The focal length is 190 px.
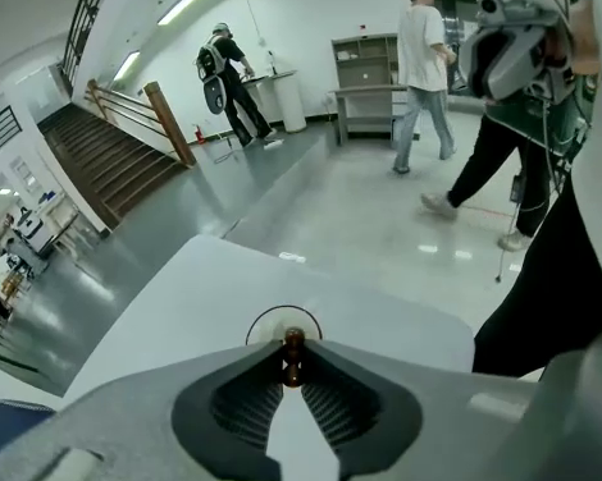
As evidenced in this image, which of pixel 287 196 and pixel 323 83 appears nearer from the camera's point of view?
pixel 287 196

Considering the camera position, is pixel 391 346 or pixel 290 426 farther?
pixel 391 346

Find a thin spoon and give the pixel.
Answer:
(291,357)

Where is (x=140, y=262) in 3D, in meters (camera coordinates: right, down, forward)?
(-1.226, 0.162, 1.212)

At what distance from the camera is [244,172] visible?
6.033 ft

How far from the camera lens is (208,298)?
334 mm

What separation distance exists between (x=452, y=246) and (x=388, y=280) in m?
0.533

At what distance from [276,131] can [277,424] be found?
320.9 centimetres

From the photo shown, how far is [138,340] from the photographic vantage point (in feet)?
0.947

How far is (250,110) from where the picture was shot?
2.400 metres

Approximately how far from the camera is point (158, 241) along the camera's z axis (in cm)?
133.9

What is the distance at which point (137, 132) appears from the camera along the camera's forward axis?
2553mm

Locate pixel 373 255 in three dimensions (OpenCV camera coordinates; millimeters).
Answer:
(460, 92, 1184)

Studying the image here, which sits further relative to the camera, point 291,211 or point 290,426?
point 291,211

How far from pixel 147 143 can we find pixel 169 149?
1.590ft

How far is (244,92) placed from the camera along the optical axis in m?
2.238

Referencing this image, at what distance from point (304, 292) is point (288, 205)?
57.61 inches

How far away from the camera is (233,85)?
211.0 centimetres
